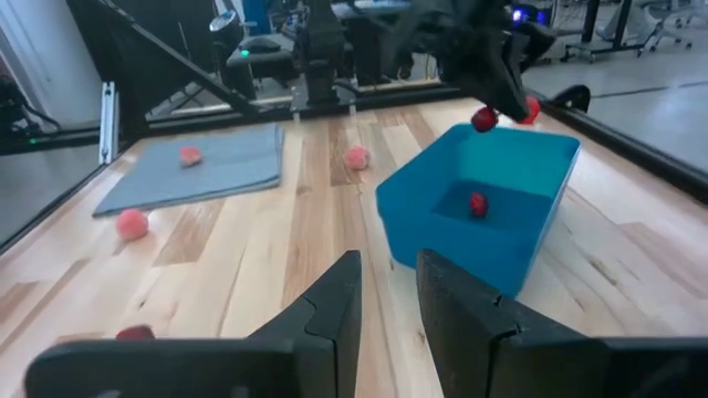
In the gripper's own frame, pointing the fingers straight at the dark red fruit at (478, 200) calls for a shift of 110 millimeters to the right and 68 millimeters down.
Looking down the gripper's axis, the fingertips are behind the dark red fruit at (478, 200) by 233 millimeters.
